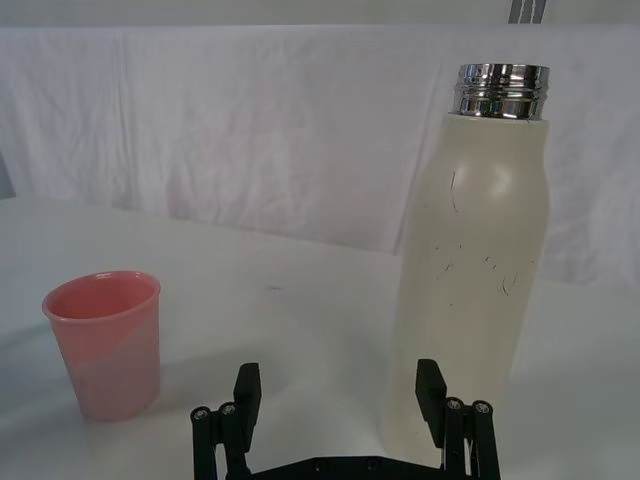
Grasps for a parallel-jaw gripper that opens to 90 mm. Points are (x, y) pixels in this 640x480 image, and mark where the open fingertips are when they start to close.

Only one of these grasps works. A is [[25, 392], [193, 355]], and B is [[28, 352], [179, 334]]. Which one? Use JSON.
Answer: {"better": "B", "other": "slips"}

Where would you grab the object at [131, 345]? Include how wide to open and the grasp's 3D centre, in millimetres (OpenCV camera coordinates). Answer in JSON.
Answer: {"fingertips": [[31, 350], [180, 315]], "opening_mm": 89, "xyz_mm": [-142, 57, 262]}

